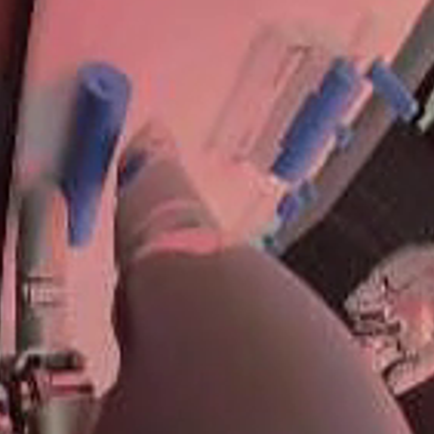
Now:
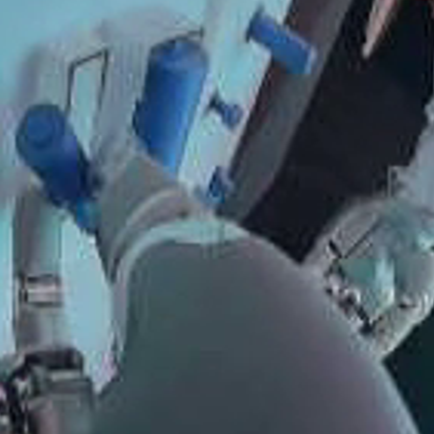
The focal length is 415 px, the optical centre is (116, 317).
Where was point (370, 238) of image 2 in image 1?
[419, 281]
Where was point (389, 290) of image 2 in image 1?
[428, 329]
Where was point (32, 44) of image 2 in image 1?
[266, 22]
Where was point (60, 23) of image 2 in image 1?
[283, 15]
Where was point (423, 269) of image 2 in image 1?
out of view
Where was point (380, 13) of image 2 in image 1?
out of view
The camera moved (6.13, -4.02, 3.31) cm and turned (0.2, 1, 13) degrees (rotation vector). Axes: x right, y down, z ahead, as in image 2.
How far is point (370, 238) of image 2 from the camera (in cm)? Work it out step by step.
In image 1: (419, 281)
Lens distortion: too large to triangulate
Estimated depth ≈ 34.9 cm
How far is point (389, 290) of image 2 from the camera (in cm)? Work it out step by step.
In image 1: (428, 329)
Lens distortion: too large to triangulate
Estimated depth ≈ 32.5 cm
